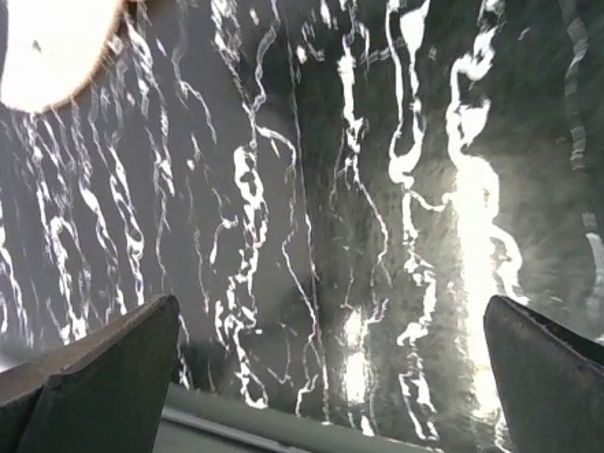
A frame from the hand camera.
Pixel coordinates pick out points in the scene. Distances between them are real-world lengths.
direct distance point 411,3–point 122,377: 0.256 m
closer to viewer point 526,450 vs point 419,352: Point 526,450
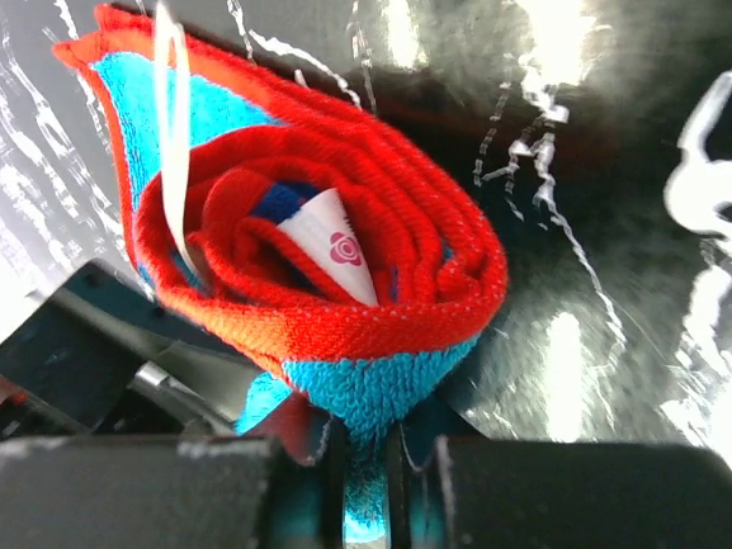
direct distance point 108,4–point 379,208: 0.129 m
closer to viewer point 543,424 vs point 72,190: Point 543,424
